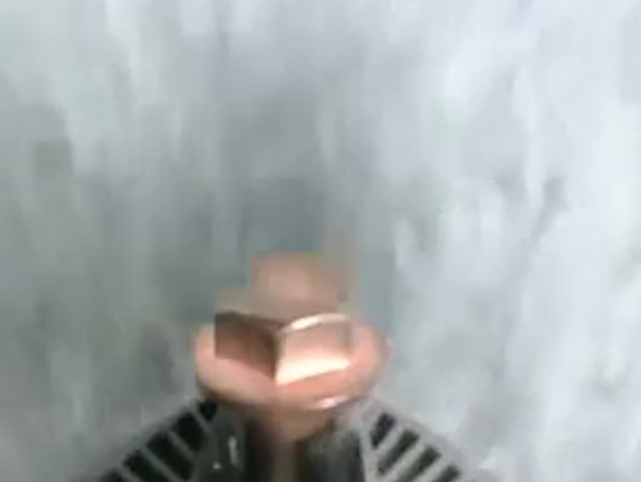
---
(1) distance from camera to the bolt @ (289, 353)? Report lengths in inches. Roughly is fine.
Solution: about 5 inches
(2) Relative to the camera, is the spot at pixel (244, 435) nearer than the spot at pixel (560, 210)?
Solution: yes
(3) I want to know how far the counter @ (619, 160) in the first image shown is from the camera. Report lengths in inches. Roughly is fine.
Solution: about 10 inches
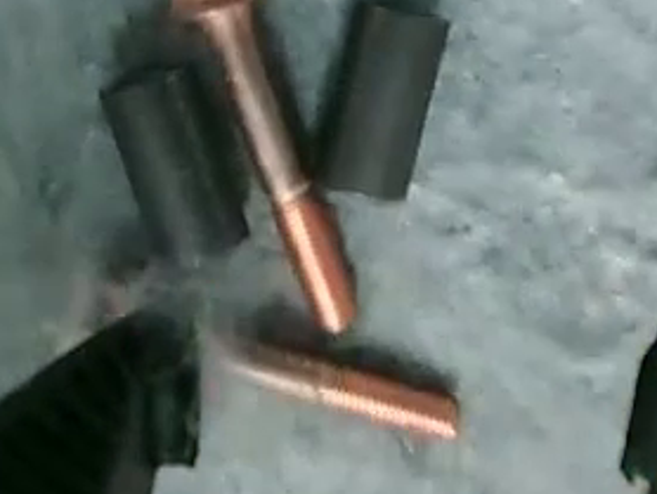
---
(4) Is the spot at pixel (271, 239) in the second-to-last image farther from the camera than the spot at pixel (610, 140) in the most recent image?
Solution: yes
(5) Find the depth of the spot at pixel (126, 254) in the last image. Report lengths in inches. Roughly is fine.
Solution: about 8 inches
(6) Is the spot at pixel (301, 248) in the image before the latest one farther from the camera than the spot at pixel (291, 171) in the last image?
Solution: yes
